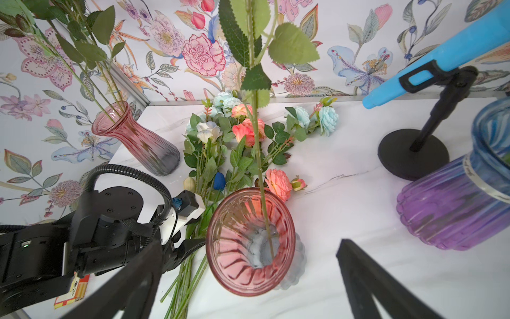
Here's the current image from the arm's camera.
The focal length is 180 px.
[request] Trimming the image upward from its lower edge, which of the purple-and-blue vase at [455, 209] or the ribbed pink vase at [229, 265] is the first to be trimmed off?
[reply] the ribbed pink vase
[request] If the robot exchanged the positions of the purple-and-blue vase at [455, 209] and the ribbed pink vase at [229, 265], would the purple-and-blue vase at [455, 209] appear on the left or right of the ribbed pink vase at [229, 265]?
[reply] left
[request] Is pulling the purple-and-blue vase at [455, 209] to the left in the photo a way to move it away from the ribbed pink vase at [229, 265]?
[reply] no
